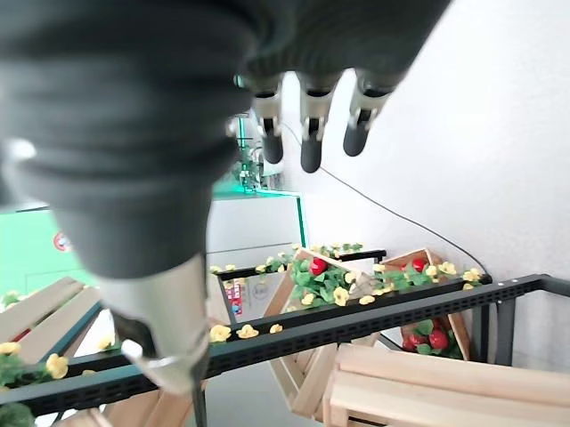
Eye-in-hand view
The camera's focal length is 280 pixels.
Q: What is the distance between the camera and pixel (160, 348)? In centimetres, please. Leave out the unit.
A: 8.9
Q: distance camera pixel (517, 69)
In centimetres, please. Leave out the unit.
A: 77.3
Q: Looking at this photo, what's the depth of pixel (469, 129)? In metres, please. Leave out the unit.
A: 0.921
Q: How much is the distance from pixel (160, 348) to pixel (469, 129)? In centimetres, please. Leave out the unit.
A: 113.2
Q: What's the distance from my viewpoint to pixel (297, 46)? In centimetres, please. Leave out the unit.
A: 7.5
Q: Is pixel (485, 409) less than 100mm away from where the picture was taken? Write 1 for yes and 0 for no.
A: 0
